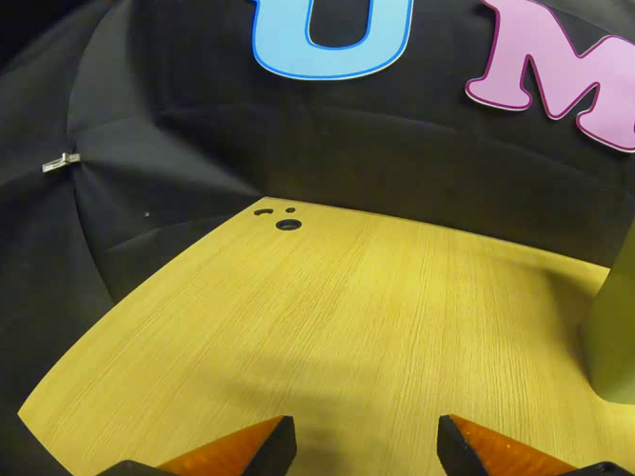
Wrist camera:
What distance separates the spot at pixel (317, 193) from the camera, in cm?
72.5 cm.

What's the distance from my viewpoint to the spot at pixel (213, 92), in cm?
60.4 cm.

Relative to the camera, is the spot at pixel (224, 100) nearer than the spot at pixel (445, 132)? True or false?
False.

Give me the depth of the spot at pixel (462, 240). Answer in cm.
64.0 cm.

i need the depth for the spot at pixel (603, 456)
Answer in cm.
13.3 cm.

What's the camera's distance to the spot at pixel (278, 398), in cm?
28.3 cm.

